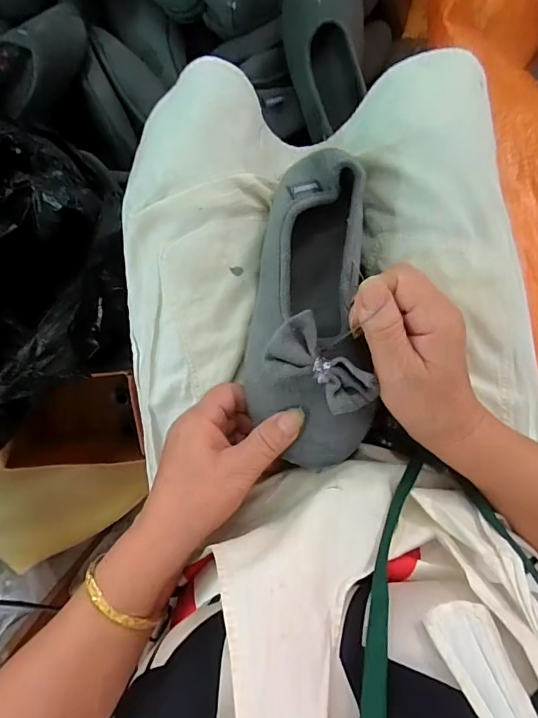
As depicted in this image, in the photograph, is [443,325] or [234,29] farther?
[234,29]

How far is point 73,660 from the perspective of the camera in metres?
0.281

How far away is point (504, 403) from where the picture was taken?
1.186 feet

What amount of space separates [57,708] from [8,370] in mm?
302

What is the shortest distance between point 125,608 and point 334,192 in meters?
0.316

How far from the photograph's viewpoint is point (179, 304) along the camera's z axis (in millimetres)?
367

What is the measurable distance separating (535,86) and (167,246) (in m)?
0.477

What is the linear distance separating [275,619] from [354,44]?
59.9cm

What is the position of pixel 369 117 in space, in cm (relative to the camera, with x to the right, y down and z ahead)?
(8.5, -20.4, 38.6)

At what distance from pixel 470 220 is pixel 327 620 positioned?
0.292 metres

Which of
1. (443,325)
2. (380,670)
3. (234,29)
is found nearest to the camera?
(380,670)

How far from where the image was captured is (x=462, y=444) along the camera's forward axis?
0.289m

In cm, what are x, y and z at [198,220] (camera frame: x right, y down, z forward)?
(-5.4, -10.6, 35.0)

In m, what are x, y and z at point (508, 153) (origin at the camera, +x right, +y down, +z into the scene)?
(0.290, -0.248, 0.553)

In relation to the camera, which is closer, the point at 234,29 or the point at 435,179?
the point at 435,179

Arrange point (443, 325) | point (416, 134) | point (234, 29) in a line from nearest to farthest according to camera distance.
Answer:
1. point (443, 325)
2. point (416, 134)
3. point (234, 29)

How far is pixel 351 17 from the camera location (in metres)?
0.546

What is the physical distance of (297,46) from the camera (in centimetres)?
55.2

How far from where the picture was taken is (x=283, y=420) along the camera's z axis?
30.4cm

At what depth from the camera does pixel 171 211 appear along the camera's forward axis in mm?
350

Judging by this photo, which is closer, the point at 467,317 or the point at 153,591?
the point at 153,591

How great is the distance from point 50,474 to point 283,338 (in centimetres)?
67.1

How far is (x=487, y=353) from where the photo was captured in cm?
36.1
